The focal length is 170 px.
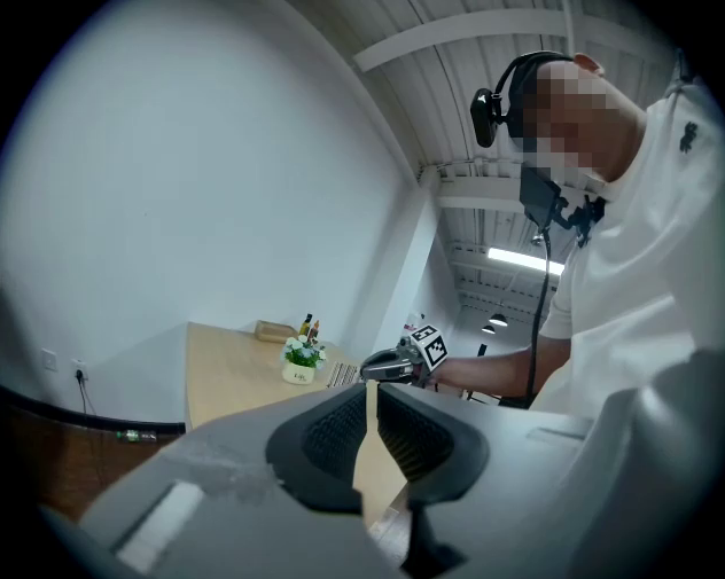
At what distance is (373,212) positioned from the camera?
1485mm

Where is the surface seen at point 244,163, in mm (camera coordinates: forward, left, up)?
(682, 605, 650)

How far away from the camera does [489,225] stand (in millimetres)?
2260

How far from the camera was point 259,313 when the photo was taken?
0.948 metres

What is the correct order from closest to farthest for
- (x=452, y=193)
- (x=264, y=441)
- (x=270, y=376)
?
(x=264, y=441)
(x=270, y=376)
(x=452, y=193)

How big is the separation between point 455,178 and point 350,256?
1730mm

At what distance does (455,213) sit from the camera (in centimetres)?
240.7

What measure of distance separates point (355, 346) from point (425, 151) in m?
2.323

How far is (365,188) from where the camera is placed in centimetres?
134.2

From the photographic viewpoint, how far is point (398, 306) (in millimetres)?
1720

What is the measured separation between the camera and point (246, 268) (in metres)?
0.840

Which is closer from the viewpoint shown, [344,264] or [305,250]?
[305,250]

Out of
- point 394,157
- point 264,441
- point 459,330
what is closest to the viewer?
point 264,441

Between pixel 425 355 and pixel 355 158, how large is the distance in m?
1.448

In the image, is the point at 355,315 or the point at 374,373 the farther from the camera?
the point at 355,315

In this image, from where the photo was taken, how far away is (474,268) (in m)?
3.503

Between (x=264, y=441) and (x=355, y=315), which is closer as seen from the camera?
(x=264, y=441)

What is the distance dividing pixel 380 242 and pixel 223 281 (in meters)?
1.332

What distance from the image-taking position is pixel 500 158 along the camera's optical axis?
127.6 cm

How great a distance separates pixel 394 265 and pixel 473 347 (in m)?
3.786

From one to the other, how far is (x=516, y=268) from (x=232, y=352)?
13.255 feet

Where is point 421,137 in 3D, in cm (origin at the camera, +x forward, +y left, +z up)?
(148.6, -63.5, 167.8)

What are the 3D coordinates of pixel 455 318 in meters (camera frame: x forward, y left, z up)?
(4.410, -2.586, -0.792)
